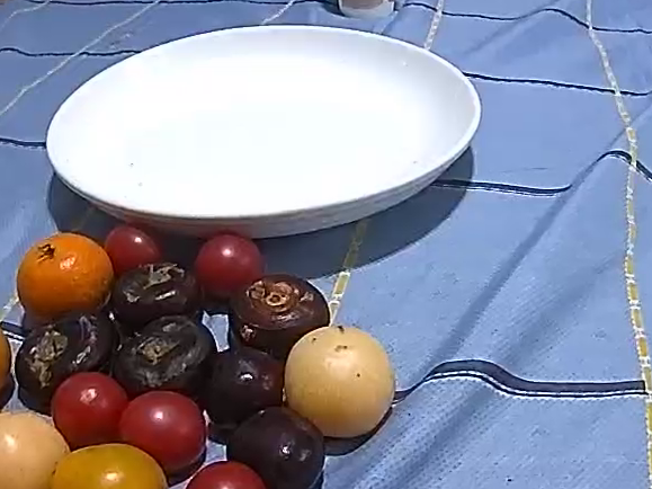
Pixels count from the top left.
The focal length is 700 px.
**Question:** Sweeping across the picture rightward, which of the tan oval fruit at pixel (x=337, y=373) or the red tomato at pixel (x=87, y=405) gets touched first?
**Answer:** the red tomato

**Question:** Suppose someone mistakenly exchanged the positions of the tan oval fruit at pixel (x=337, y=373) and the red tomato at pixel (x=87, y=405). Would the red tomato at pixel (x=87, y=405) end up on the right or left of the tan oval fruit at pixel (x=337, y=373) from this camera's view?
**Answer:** right

